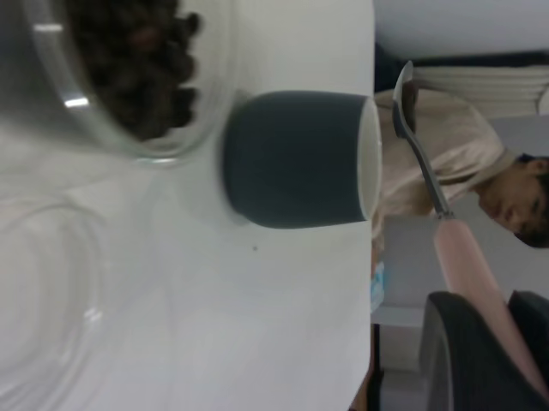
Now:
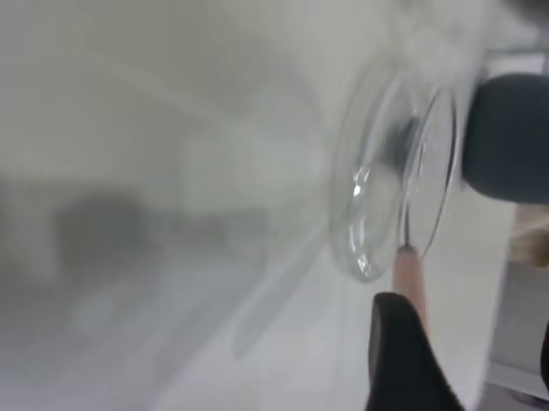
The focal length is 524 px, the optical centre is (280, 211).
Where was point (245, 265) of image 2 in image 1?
out of view
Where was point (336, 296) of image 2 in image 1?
out of view
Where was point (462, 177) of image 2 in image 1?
[239, 212]
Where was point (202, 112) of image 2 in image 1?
out of view
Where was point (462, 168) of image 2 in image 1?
[233, 204]
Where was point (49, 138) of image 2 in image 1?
out of view
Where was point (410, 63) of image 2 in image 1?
[31, 166]
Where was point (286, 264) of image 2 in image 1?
out of view
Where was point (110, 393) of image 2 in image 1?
out of view
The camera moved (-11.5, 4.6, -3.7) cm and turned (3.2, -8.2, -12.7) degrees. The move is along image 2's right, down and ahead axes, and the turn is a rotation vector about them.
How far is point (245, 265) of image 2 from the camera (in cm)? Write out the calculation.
Same point in image 1: out of view, so can't triangulate
Depth by eye ≈ 15.4 cm
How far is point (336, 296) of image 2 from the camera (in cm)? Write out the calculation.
Same point in image 1: out of view, so can't triangulate
Depth by eye ≈ 22.1 cm
